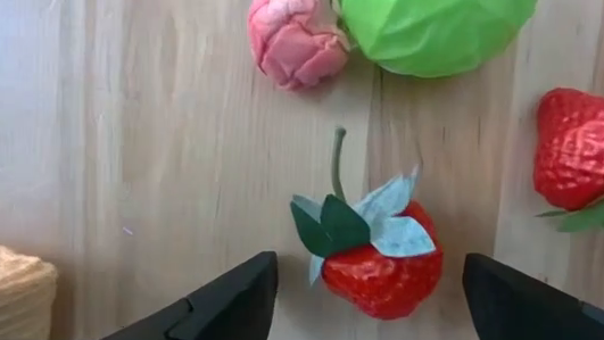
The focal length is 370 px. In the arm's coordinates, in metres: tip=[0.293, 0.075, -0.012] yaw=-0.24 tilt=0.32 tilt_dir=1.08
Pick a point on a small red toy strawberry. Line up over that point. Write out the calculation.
Small red toy strawberry: pixel (383, 264)
Going straight down, the gripper lands at: (379, 272)
Error right in the image ≈ -0.004 m
Error up in the image ≈ 0.007 m
Image right, in the arm's axes = (cos(yaw), sin(yaw)) = (cos(-0.24), sin(-0.24)) = (0.971, -0.238)
Image up, in the arm's axes = (-sin(yaw), cos(yaw)) = (0.238, 0.971)
Move = error right · image right + error up · image up = -0.004 · (0.971, -0.238) + 0.007 · (0.238, 0.971) = (-0.002, 0.008) m
New position = tip + move = (0.293, 0.075) + (-0.002, 0.008) = (0.291, 0.083) m
Distance to move = √((-0.002)² + 0.008²) = 0.008 m
Already lined up (within 0.02 m)? 0.008 < 0.02, so yes
